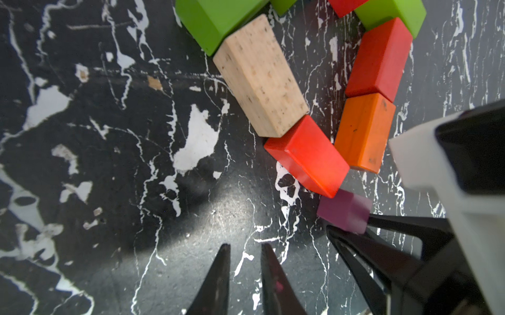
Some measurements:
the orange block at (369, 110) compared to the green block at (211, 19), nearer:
The green block
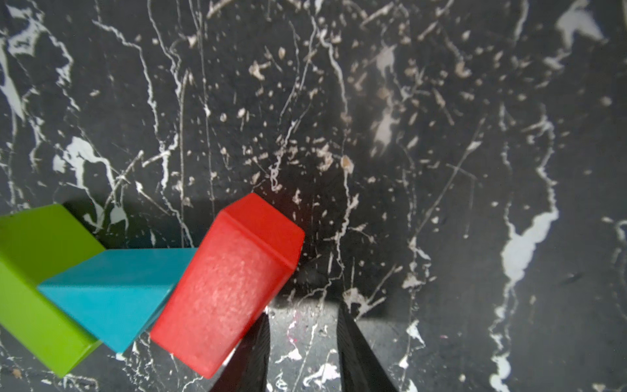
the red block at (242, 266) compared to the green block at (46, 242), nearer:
The red block
